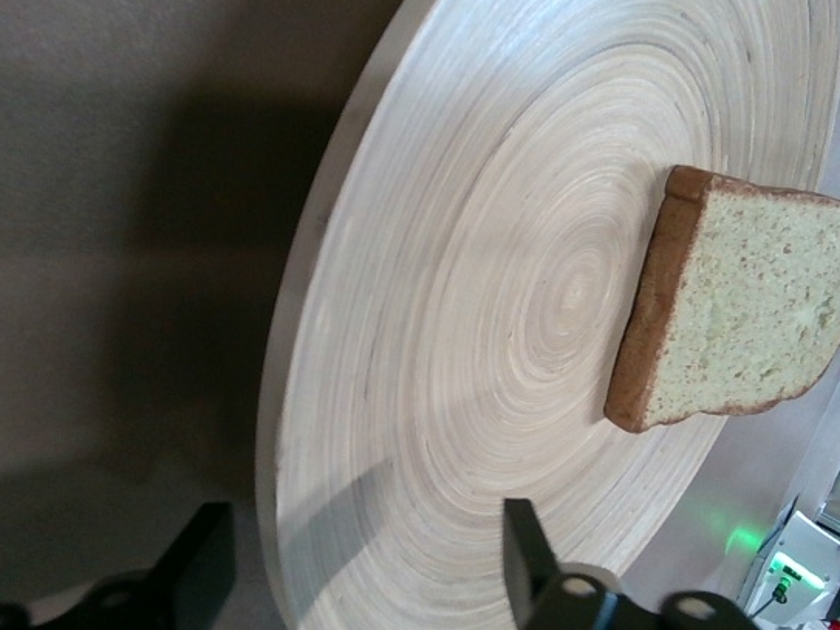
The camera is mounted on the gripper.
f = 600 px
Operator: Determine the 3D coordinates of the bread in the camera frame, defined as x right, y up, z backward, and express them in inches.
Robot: (6.2, -0.3, -10.7)
